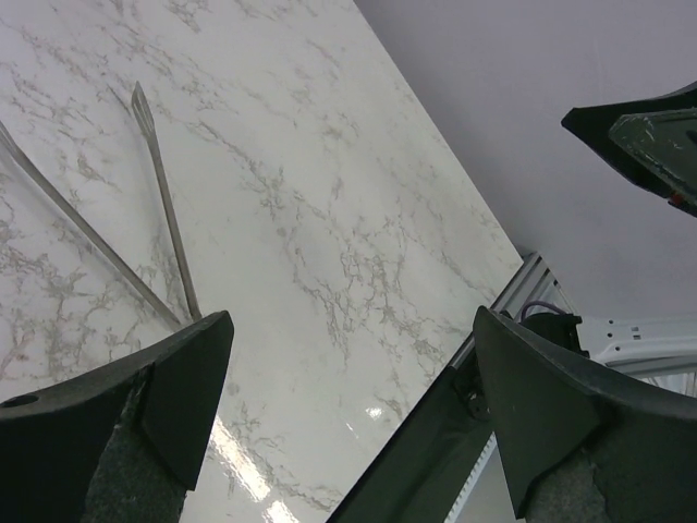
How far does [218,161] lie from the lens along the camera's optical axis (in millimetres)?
509

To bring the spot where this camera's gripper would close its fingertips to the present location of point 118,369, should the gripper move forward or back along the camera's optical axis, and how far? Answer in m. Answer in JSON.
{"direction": "back", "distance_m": 0.058}

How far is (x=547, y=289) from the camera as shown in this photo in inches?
33.12

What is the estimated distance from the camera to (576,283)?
2.801 ft

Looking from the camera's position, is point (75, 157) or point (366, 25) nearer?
point (75, 157)

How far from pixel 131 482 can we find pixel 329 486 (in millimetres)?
419

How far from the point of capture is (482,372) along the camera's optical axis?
0.139m

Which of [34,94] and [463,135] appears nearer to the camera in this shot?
[34,94]

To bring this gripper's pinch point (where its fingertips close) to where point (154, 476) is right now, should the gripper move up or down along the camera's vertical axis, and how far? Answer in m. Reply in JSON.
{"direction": "down", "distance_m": 0.028}

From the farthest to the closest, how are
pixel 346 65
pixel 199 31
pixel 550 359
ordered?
pixel 346 65 → pixel 199 31 → pixel 550 359

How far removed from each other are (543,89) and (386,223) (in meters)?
0.370

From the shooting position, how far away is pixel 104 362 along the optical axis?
0.372 m

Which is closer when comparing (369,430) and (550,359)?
(550,359)

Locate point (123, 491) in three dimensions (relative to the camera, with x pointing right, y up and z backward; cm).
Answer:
(-4.4, -4.3, -8.0)

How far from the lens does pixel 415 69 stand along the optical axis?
0.834 m

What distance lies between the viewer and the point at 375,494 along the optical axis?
18.76 inches

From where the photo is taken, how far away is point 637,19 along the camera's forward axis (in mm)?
605

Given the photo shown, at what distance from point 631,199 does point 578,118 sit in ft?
1.675

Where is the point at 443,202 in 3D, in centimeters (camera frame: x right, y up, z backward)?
(15.5, 10.5, -74.2)

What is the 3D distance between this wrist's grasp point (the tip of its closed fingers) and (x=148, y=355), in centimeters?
6.8

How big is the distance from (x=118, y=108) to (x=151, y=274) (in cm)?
19.0

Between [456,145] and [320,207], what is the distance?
40.9cm

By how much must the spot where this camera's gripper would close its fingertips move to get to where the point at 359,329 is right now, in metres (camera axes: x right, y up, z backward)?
(0.008, -0.066, -0.397)

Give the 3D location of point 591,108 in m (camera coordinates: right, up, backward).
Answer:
(0.172, 0.112, -0.307)

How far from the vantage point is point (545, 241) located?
2.786ft

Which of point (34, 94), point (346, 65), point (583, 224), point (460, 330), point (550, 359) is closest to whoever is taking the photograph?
point (550, 359)

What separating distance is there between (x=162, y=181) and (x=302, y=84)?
28.5 centimetres
